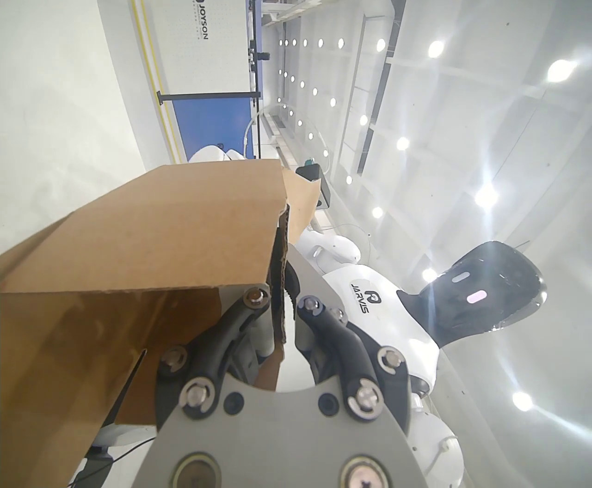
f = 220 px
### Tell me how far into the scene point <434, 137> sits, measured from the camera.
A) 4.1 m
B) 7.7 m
A

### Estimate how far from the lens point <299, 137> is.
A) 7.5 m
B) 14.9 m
A

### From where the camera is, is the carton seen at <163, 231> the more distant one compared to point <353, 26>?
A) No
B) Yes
A

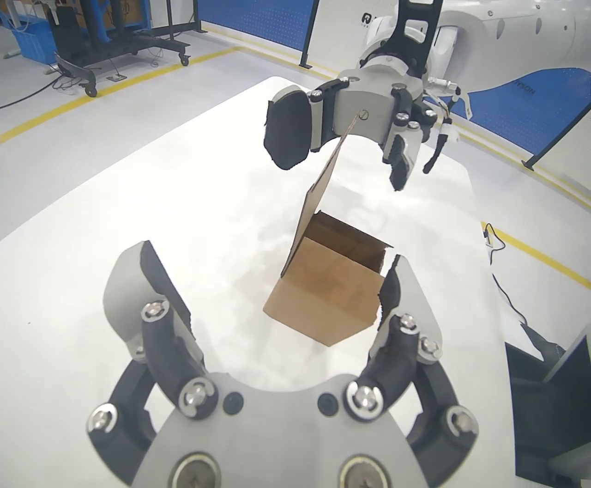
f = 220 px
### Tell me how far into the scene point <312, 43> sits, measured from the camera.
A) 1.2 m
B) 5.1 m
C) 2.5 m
C

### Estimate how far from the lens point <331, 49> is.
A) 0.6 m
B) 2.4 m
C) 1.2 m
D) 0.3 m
B

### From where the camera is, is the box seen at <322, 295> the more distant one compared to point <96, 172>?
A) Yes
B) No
B

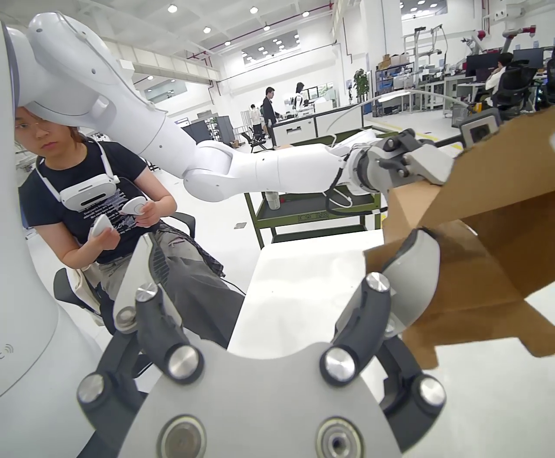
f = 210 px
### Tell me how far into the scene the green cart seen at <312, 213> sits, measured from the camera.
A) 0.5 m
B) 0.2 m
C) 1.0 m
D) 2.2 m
C

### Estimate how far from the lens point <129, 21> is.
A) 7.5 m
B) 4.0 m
B

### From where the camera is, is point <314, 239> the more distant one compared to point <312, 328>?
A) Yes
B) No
A

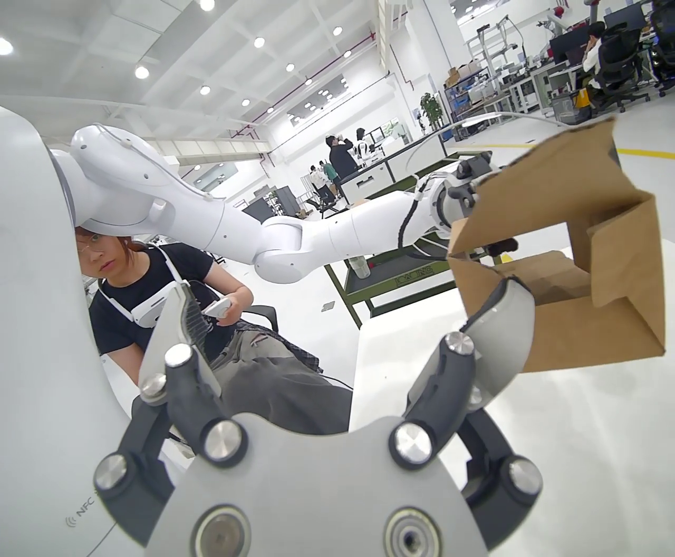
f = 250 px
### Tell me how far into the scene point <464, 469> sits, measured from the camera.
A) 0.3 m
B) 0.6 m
A

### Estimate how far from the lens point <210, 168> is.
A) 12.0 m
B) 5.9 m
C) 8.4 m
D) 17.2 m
B

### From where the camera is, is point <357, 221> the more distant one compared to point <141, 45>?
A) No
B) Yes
A

